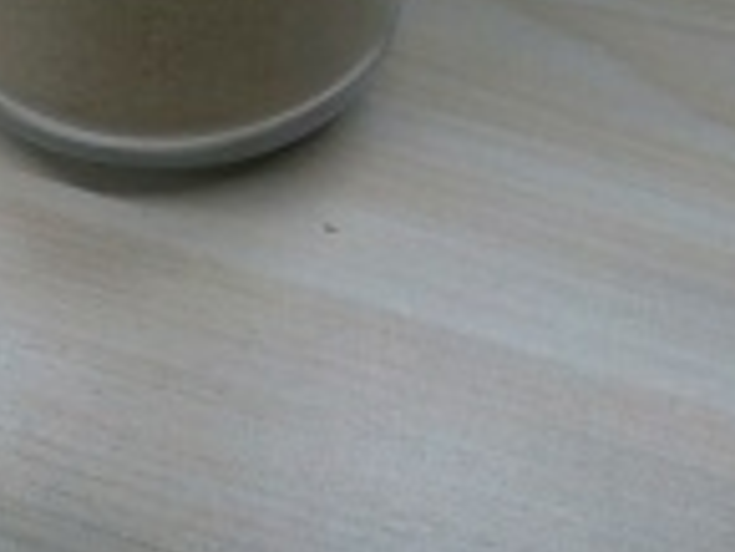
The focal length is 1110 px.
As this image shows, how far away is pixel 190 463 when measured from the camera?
0.348ft

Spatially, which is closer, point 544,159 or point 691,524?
point 691,524

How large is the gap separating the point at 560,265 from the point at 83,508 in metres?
0.060

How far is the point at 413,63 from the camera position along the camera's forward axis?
146 millimetres

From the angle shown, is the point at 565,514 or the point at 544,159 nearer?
the point at 565,514

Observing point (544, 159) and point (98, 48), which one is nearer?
point (98, 48)

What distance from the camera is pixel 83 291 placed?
0.384ft

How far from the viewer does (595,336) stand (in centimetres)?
12.4

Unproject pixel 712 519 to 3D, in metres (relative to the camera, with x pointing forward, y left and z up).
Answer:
(0.112, -0.033, -0.024)

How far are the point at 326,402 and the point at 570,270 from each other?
0.110ft

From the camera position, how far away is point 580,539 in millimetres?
108

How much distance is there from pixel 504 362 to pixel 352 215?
25mm

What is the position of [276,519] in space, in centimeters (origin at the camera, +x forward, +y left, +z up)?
(10.4, 0.9, -2.3)

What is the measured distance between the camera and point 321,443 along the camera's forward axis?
4.33 inches

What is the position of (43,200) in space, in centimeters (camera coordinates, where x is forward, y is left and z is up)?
(12.4, 3.7, 0.9)

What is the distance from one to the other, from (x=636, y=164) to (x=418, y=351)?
40 mm

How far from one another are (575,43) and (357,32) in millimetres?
40

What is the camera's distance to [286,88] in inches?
4.72

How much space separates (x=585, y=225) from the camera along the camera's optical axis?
0.437 feet

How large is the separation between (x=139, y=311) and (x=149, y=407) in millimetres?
12

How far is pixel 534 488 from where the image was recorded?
0.111 metres
